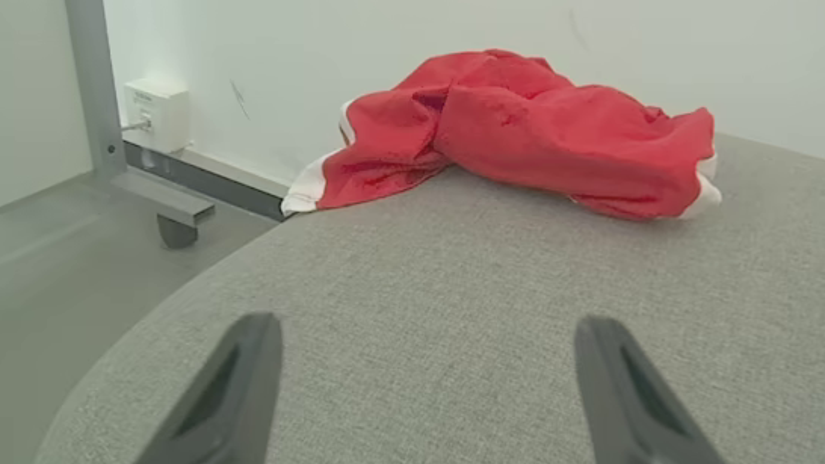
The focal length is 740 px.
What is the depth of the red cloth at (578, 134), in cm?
41.5
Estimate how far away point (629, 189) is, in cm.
37.3
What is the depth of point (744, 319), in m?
0.326
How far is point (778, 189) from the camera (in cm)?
44.0
